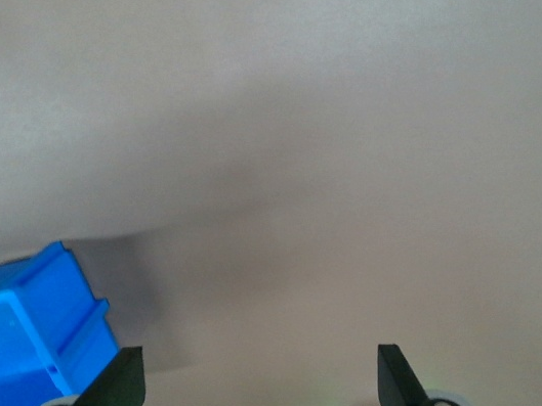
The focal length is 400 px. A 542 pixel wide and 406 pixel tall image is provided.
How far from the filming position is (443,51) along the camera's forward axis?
1.625 feet

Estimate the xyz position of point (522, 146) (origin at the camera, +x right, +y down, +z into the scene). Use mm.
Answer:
(346, -78, 529)

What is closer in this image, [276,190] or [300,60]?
[300,60]

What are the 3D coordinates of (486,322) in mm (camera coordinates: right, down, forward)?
(355, 198, 633)

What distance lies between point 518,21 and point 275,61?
1.006ft

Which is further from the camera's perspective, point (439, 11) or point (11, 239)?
point (11, 239)

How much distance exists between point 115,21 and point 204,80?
0.131 metres

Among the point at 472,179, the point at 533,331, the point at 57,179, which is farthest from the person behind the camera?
the point at 533,331

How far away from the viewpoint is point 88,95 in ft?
1.798

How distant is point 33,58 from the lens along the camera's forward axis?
0.535 meters

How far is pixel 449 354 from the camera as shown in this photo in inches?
26.03

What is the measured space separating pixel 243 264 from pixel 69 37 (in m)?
0.394

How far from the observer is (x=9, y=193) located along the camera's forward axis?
610 mm

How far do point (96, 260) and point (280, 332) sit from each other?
32.2cm

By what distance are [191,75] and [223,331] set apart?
41.7 cm

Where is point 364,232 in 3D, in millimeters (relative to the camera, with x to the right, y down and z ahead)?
(141, 45, 592)

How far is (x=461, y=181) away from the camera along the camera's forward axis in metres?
0.553

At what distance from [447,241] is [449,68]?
252 millimetres

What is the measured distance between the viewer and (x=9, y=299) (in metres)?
0.487

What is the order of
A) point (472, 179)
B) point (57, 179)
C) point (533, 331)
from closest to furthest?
point (472, 179)
point (57, 179)
point (533, 331)

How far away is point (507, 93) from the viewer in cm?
50.7

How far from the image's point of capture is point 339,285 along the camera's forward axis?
62.8 centimetres

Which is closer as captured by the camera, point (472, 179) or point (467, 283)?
point (472, 179)
